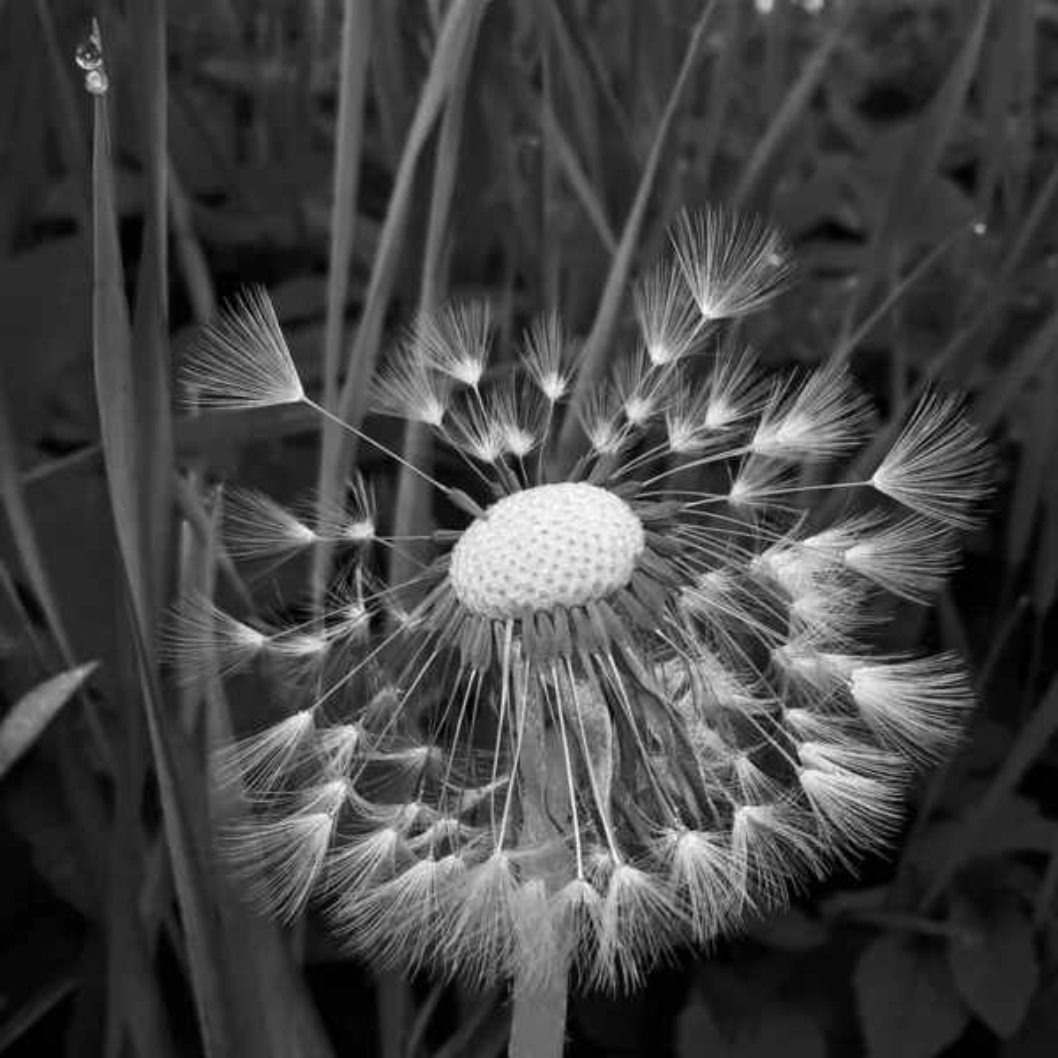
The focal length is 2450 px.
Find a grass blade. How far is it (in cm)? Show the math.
Location: (143, 591)
Endpoints: (101, 97), (214, 1050)
Apparent size = √((214 − 101)² + (1050 − 97)²) = 960 px
Actual size ≈ 5.2 cm
Distance = focal length × actual size / apparent size = 2450 × 5.2 / 960 = 13.3 cm
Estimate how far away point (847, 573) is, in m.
0.134
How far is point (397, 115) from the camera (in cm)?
17.3
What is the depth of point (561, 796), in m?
0.124
